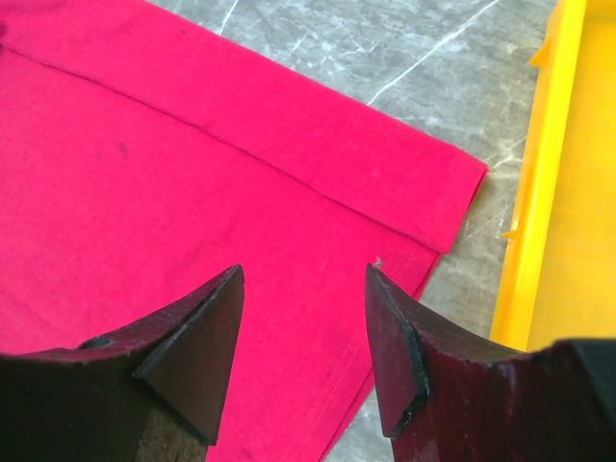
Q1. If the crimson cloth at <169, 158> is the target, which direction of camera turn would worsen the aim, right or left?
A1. Right.

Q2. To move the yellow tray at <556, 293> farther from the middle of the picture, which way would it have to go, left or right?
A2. Right.

